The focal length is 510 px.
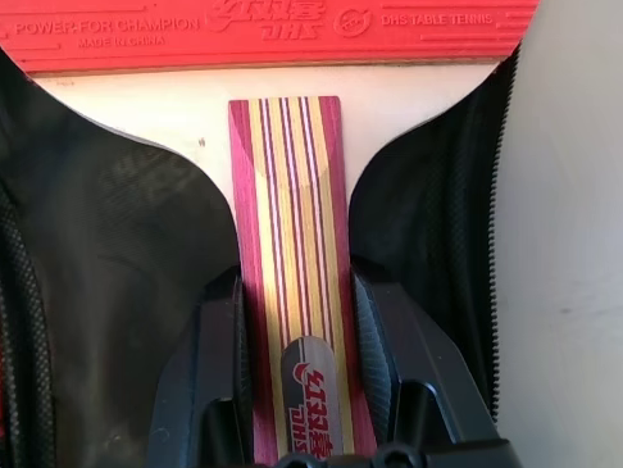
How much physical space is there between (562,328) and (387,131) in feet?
0.216

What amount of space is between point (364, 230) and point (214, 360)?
64 mm

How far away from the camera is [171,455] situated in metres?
0.067

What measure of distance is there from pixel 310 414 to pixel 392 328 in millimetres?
30

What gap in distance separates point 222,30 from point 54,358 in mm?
96

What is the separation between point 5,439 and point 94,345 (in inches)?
1.31

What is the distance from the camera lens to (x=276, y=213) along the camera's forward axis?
0.109 metres

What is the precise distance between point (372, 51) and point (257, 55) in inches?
1.00

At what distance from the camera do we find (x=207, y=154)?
112mm

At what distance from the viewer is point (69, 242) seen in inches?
5.32

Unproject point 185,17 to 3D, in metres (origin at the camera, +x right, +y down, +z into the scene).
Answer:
(-0.027, -0.046, 0.108)

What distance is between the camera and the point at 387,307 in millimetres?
100

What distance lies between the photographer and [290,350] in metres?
0.108

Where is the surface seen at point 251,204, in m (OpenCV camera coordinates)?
(-0.013, -0.006, 0.109)

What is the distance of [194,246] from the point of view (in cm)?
13.9

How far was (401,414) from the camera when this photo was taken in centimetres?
8.5

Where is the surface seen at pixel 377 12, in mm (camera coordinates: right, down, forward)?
(14, -48, 112)

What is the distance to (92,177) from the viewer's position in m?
0.136
